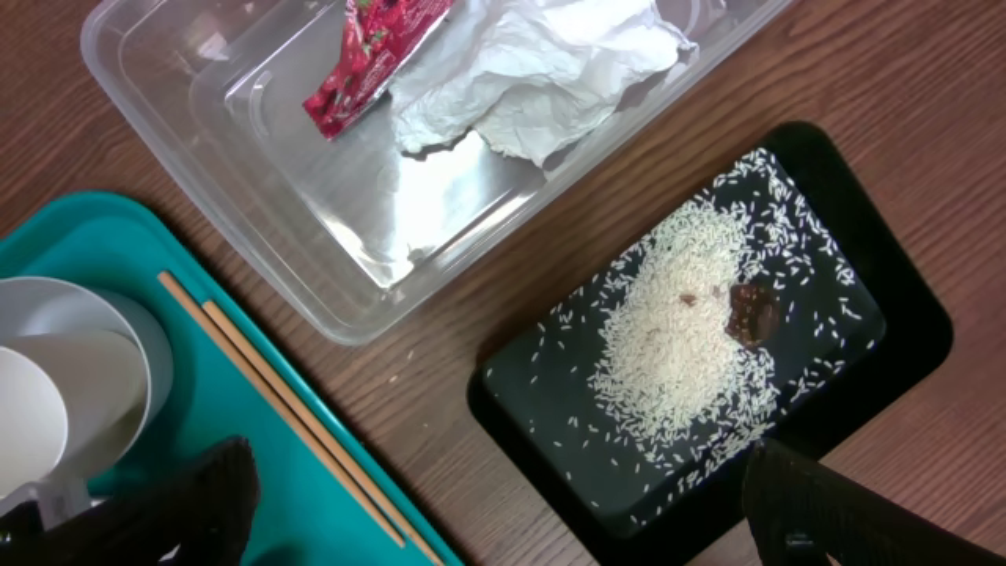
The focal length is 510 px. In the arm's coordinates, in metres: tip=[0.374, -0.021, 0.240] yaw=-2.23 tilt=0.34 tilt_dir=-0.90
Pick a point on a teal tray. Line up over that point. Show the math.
Teal tray: pixel (96, 242)
Going straight down, the gripper lands at: (469, 295)
Offset right in the picture ≈ -0.235 m
Offset up in the picture ≈ 0.036 m
Picture right, in the arm's axes = (cos(yaw), sin(yaw)) = (cos(-2.23), sin(-2.23)) = (-0.612, -0.790)
Picture up, in the arm's axes = (-sin(yaw), cos(yaw)) = (0.790, -0.612)
Move = offset right · picture right + offset up · picture up = -0.235 · (-0.612, -0.790) + 0.036 · (0.790, -0.612) = (0.172, 0.164) m
New position = tip + move = (0.374, -0.021) + (0.172, 0.164) = (0.546, 0.143) m
Length of the move = √(0.172² + 0.164²) = 0.238 m
Already lined up (within 0.02 m)? 0.238 ≥ 0.02, so no
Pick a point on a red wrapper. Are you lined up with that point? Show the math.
Red wrapper: pixel (348, 95)
Going straight down, the gripper lands at: (469, 295)
Offset right in the picture ≈ -0.070 m
Offset up in the picture ≈ 0.122 m
Picture right, in the arm's axes = (cos(yaw), sin(yaw)) = (cos(-2.23), sin(-2.23)) = (-0.612, -0.790)
Picture up, in the arm's axes = (-sin(yaw), cos(yaw)) = (0.790, -0.612)
Move = offset right · picture right + offset up · picture up = -0.070 · (-0.612, -0.790) + 0.122 · (0.790, -0.612) = (0.139, -0.019) m
New position = tip + move = (0.374, -0.021) + (0.139, -0.019) = (0.513, -0.040) m
Length of the move = √(0.139² + (-0.019)²) = 0.140 m
Lined up (within 0.02 m)? 0.140 ≥ 0.02, so no
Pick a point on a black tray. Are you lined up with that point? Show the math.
Black tray: pixel (843, 406)
Going straight down, the gripper lands at: (469, 295)
Offset right in the picture ≈ 0.258 m
Offset up in the picture ≈ -0.076 m
Picture right, in the arm's axes = (cos(yaw), sin(yaw)) = (cos(-2.23), sin(-2.23)) = (-0.612, -0.790)
Picture up, in the arm's axes = (-sin(yaw), cos(yaw)) = (0.790, -0.612)
Move = offset right · picture right + offset up · picture up = 0.258 · (-0.612, -0.790) + (-0.076) · (0.790, -0.612) = (-0.218, -0.157) m
New position = tip + move = (0.374, -0.021) + (-0.218, -0.157) = (0.156, -0.178) m
Length of the move = √((-0.218)² + (-0.157)²) = 0.269 m
Lined up (within 0.02 m)? 0.269 ≥ 0.02, so no
